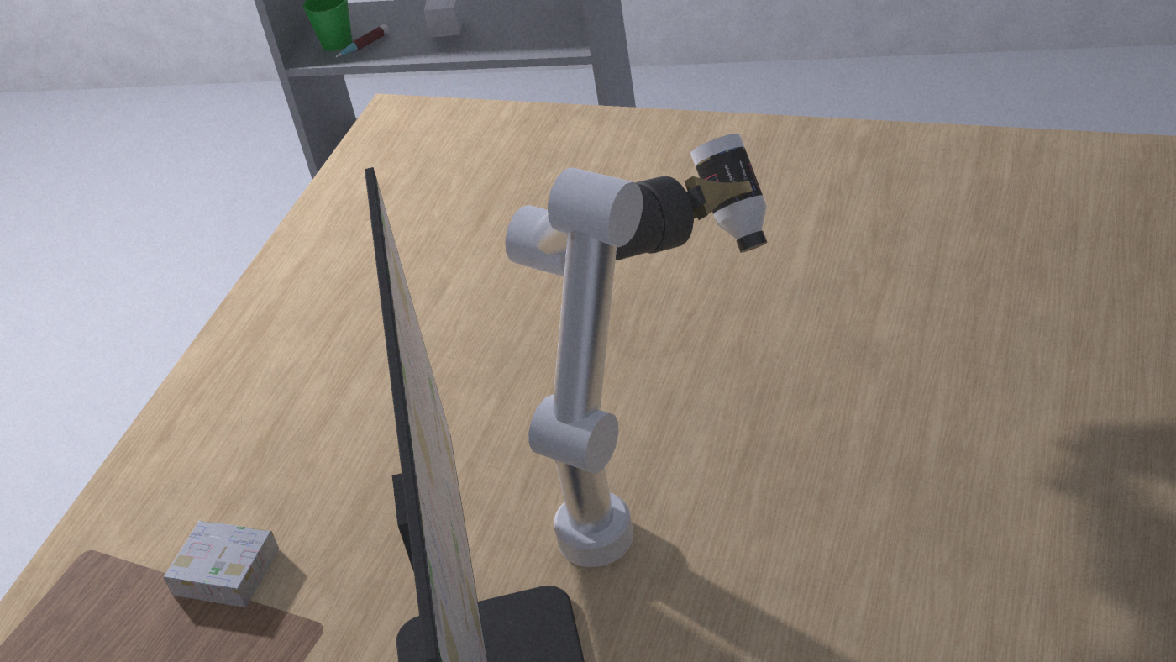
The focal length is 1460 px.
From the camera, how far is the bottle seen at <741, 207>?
From the lens, the bottle seen at <741, 207> is about 4.9 ft away.
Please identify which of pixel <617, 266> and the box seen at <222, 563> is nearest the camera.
Comparing pixel <617, 266> and the box seen at <222, 563>, the smaller distance from the camera belongs to the box seen at <222, 563>.
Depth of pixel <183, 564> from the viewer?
Relative to the camera, pixel <183, 564> sits at a depth of 4.8 ft.
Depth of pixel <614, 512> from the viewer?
As far as I can tell, pixel <614, 512> is 4.7 ft from the camera.
